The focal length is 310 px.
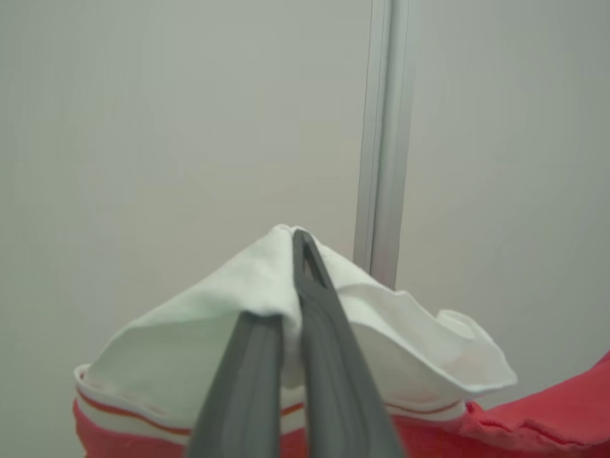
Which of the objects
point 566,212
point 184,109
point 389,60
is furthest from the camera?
point 566,212

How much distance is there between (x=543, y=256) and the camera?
530mm

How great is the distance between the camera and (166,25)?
0.34 metres

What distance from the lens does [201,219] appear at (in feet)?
1.21

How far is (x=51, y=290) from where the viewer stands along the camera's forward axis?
1.091ft

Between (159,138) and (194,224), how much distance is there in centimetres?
10.5

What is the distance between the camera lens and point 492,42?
46.3 cm

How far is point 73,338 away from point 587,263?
2.650 feet

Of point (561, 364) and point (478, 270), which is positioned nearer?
point (478, 270)

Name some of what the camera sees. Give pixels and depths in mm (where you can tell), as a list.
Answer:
- red-and-white cloth garment (192, 337)
- pale vertical metal strip (382, 159): 431 mm
- wall (84, 127): 324 mm

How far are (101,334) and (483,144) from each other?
22.85 inches

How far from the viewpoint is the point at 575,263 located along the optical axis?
55.2 cm

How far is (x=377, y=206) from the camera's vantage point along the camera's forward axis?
17.21 inches

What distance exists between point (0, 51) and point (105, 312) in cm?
29.7

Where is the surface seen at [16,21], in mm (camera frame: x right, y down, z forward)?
(-299, -214, 292)

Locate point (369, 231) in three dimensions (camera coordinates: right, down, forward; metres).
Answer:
(0.090, 0.003, 0.436)

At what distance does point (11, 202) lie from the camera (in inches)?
12.30

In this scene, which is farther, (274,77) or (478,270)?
(478,270)
